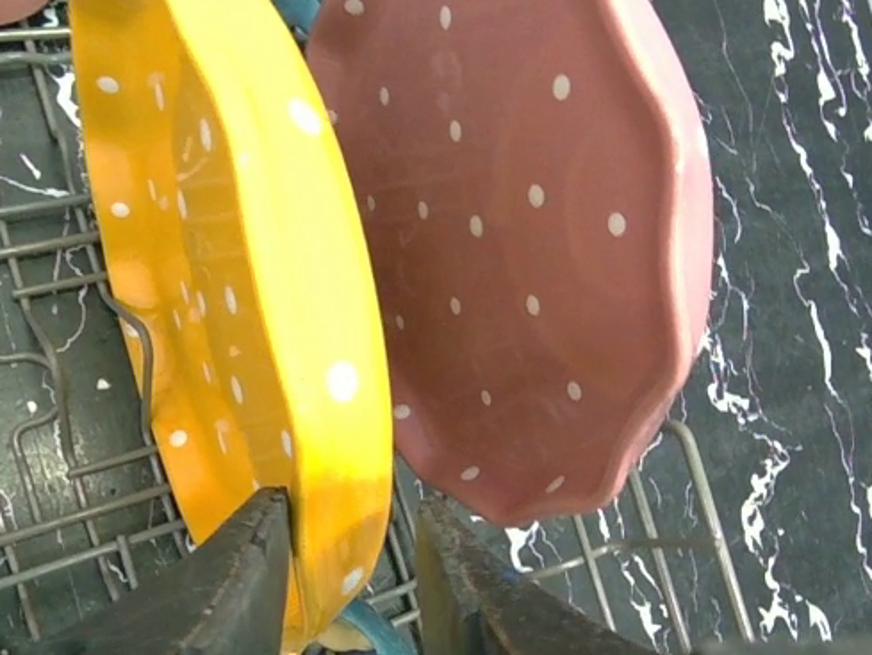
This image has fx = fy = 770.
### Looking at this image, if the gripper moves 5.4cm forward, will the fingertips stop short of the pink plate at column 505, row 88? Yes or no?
yes

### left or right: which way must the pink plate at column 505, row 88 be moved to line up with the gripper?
left

